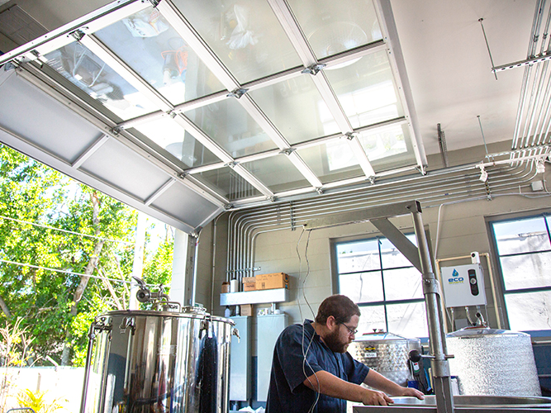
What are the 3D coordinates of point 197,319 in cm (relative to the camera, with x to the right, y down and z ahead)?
(-67, 97, 344)

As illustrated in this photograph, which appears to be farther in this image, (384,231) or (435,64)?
(435,64)

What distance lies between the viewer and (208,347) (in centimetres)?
352

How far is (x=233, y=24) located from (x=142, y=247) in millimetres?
5449

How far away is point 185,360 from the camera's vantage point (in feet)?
10.7

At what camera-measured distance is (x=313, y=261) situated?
6.20 m

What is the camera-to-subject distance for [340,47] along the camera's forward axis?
10.6 ft

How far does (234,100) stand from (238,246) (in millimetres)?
3413

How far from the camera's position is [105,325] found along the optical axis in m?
3.20

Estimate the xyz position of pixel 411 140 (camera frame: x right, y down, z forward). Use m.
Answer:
(1.52, -0.73, 4.54)

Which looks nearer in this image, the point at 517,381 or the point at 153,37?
the point at 153,37

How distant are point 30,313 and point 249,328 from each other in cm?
957

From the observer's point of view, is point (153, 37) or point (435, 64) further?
point (435, 64)

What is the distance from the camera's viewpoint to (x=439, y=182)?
5.70 meters

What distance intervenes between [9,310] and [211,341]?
1134 cm

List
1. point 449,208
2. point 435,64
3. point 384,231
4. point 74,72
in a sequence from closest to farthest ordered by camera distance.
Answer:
1. point 384,231
2. point 74,72
3. point 435,64
4. point 449,208

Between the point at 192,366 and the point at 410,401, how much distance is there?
1915 millimetres

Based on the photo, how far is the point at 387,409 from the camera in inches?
59.5

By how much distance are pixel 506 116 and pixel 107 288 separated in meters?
12.5

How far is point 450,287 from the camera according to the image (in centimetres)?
510

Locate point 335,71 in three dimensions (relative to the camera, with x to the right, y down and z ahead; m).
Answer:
(0.52, -1.18, 3.53)

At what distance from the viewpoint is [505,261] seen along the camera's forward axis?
538cm

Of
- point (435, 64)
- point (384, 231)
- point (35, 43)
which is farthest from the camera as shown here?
point (435, 64)
